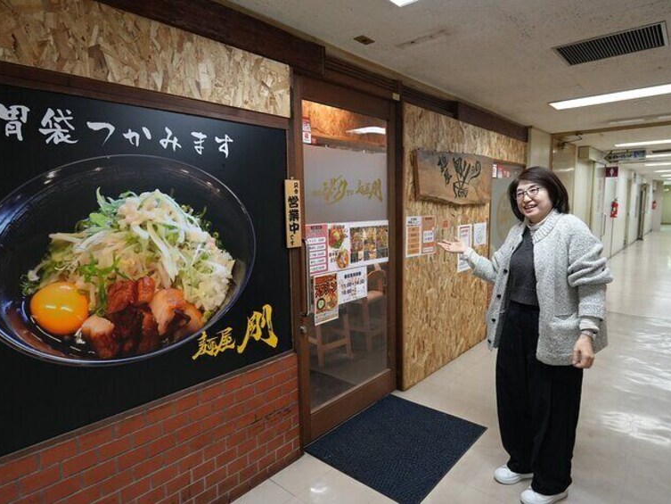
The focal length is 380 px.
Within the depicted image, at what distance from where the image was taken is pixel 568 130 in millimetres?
5625

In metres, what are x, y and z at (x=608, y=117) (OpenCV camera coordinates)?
(3.44, -1.70, 4.75)

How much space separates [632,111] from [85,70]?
546 centimetres

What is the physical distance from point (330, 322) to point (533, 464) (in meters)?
1.52

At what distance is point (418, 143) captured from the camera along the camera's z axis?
3.28 metres

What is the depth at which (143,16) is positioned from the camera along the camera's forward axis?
168 cm

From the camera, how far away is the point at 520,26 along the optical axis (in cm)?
230

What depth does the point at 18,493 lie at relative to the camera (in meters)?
1.47

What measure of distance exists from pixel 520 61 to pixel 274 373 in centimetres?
285

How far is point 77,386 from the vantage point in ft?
5.24

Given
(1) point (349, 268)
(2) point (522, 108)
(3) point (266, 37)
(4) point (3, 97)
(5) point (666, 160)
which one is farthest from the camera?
(5) point (666, 160)

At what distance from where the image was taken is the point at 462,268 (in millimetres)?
4101

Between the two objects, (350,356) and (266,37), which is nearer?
(266,37)

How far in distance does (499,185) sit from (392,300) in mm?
2377

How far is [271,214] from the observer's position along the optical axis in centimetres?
224

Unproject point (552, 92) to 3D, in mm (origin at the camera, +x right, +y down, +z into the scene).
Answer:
(2088, -1535, 3644)

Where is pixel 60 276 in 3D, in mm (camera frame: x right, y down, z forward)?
(-1068, 94, 1528)

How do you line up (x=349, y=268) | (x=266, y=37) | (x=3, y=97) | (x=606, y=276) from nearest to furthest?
(x=3, y=97)
(x=606, y=276)
(x=266, y=37)
(x=349, y=268)

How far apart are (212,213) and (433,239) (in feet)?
7.42

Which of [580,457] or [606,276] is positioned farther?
[580,457]

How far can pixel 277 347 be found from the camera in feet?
7.68

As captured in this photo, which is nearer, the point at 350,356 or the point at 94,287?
the point at 94,287

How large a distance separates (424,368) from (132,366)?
2.68 meters
